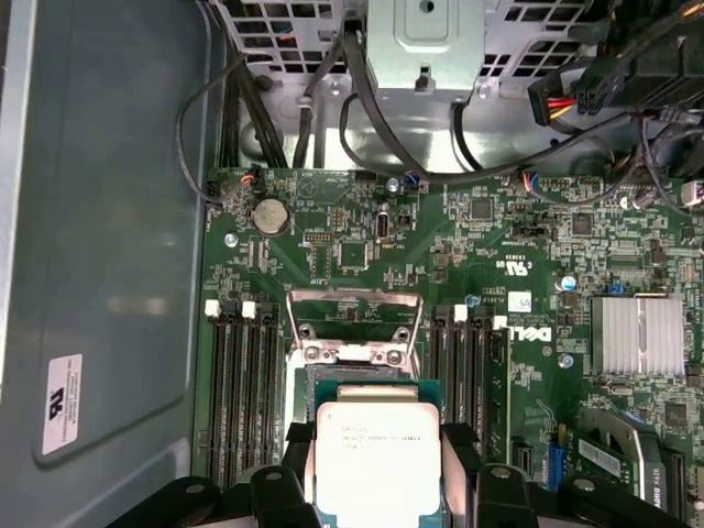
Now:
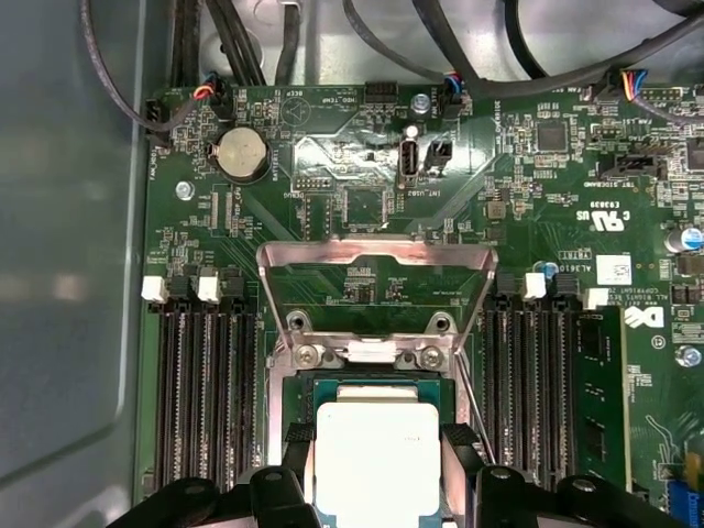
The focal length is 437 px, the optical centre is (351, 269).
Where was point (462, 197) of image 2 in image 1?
[419, 249]
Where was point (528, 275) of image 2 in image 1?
[456, 306]
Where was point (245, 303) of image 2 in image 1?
[272, 318]
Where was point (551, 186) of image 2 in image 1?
[480, 243]
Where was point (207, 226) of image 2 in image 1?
[245, 264]
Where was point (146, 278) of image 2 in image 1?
[208, 301]
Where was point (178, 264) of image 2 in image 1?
[225, 290]
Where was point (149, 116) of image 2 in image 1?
[209, 191]
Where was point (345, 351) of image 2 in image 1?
[337, 352]
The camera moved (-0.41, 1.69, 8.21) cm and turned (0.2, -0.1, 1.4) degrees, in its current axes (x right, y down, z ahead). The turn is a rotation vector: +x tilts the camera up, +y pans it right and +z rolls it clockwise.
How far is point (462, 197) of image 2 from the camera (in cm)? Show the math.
In image 1: (419, 249)
Lens distortion: small
Without the rotation = (419, 249) rotated by (-0.2, 0.1, -1.4) degrees = (419, 249)
Parallax in y = 249 − 197 = 52 px
Pixels from centre = 249 − 269 = -20 px
Depth = (focal length × move down − pixels from centre × move ahead) / parallax = (437 × 1.69 − (-20) × 8.21) / 52 = (738.53 − (-164.2)) / 52 = 902.73 / 52 = 17.4 cm
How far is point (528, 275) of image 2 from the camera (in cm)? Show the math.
In image 1: (456, 306)
Lens distortion: small
Without the rotation = (456, 306) rotated by (-0.2, 0.1, -1.4) degrees = (458, 305)
Parallax in x = 458 − 528 = -70 px
Pixels from centre = 458 − 351 = 107 px
Depth = (focal length × move right − pixels from centre × move ahead) / parallax = (437 × (-0.41) − 107 × 8.21) / (-70) = (-179.17 − 878.47) / (-70) = -1057.64 / (-70) = 15.1 cm
